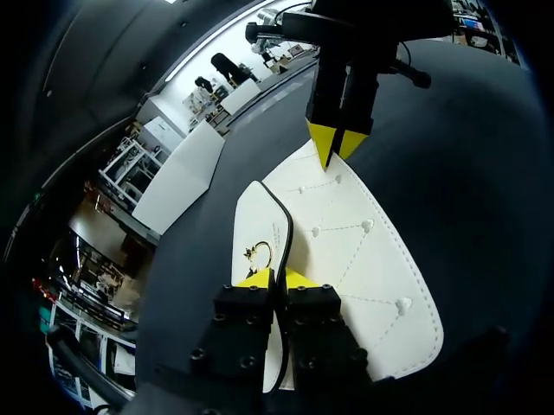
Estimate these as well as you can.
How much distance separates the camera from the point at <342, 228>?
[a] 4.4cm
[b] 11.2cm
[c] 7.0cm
[b]
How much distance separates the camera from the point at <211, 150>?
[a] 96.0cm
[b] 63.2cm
[b]
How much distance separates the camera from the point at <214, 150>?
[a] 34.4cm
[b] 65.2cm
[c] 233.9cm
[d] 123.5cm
[b]
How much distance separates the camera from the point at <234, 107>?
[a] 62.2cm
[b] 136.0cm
[b]
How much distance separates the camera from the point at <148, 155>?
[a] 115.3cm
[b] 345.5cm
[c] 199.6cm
[b]
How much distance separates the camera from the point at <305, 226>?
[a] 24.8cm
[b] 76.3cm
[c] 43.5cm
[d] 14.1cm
[d]
